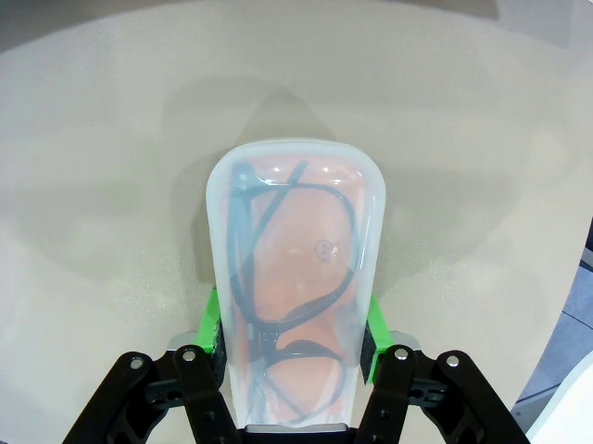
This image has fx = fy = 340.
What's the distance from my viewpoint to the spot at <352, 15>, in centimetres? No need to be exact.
The depth of the spot at <352, 15> is 11 centimetres.
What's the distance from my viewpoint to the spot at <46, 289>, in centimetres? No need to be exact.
The depth of the spot at <46, 289> is 17 centimetres.
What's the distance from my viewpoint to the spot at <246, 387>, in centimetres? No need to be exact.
The depth of the spot at <246, 387> is 13 centimetres.
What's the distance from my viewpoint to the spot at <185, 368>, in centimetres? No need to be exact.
The depth of the spot at <185, 368> is 9 centimetres.
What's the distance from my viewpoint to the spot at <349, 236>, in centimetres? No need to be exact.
The depth of the spot at <349, 236> is 12 centimetres.
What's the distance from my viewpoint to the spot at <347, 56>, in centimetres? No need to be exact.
The depth of the spot at <347, 56> is 12 centimetres.
